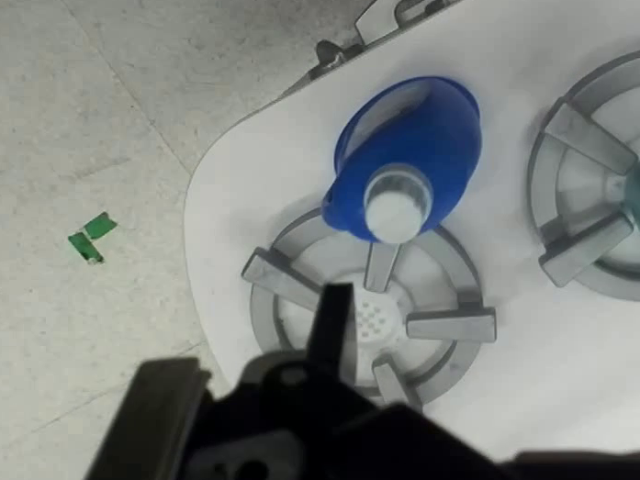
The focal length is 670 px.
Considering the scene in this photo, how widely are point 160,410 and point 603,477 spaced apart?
66 millimetres

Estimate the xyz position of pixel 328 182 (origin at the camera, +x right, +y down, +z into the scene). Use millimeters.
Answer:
(5, -31, 359)

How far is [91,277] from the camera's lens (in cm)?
95.0

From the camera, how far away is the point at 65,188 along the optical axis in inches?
35.70

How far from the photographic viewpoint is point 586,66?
0.307 m

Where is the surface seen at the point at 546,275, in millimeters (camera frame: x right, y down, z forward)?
(122, 19, 350)

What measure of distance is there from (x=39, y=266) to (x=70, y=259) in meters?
0.047

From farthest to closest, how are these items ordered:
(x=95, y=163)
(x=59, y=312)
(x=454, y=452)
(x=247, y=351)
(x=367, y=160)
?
(x=59, y=312) > (x=95, y=163) > (x=247, y=351) > (x=367, y=160) > (x=454, y=452)

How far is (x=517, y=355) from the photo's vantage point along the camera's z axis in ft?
1.223

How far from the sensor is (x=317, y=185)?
361 mm

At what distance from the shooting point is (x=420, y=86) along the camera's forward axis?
303mm

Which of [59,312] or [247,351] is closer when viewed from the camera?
[247,351]

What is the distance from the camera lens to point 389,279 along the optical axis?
36.1 cm

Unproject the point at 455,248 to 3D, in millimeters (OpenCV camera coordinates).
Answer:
(71, 4, 345)

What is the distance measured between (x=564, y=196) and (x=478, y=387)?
129 millimetres

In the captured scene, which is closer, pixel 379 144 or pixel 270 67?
pixel 379 144

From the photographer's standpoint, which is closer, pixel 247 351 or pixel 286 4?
pixel 247 351

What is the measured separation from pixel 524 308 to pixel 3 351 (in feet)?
2.859

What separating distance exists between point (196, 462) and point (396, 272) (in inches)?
10.36

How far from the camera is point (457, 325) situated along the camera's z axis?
34.9 centimetres

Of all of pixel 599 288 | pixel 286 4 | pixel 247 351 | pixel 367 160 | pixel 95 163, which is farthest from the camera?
pixel 95 163

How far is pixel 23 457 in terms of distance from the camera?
1.095 meters

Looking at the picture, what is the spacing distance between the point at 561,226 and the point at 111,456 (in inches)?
10.87
